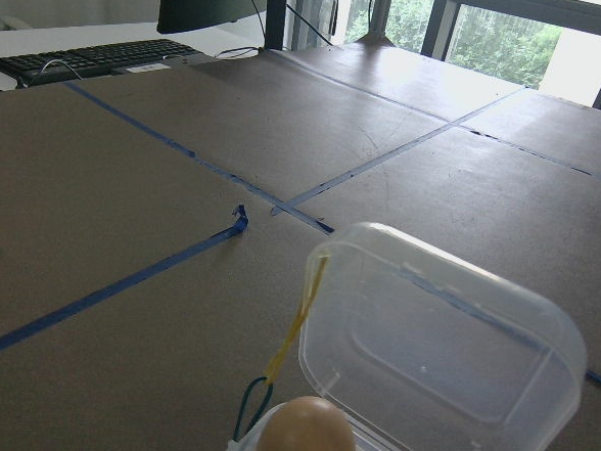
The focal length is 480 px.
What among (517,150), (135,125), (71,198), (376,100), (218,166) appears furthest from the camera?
(376,100)

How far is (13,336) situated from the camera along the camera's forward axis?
0.286 m

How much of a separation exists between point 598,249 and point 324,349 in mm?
371

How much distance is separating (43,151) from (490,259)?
44.9cm

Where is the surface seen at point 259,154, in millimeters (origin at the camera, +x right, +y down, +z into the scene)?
(-48, -81, 548)

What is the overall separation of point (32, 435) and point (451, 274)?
0.217 m

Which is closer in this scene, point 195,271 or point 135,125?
point 195,271

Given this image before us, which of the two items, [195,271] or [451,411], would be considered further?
[195,271]

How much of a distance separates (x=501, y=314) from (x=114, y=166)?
16.59 inches

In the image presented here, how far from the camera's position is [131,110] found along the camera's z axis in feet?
1.987

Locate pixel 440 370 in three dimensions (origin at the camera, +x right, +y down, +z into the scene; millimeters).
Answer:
(84, 87, 284)

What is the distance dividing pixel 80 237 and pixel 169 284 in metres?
0.091

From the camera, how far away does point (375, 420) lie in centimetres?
26.6

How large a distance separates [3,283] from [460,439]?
305mm

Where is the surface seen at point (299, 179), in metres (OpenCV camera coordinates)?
(0.000, -0.049, 0.510)

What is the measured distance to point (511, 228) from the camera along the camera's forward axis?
1.584 feet

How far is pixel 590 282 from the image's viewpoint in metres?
0.419

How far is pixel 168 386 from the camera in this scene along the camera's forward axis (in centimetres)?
27.1

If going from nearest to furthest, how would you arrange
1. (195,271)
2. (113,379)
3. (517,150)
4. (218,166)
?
(113,379) → (195,271) → (218,166) → (517,150)

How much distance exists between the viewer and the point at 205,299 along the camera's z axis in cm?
33.6

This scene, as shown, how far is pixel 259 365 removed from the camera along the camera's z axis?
0.957ft

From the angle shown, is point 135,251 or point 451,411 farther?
point 135,251

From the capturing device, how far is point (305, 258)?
1.288 ft
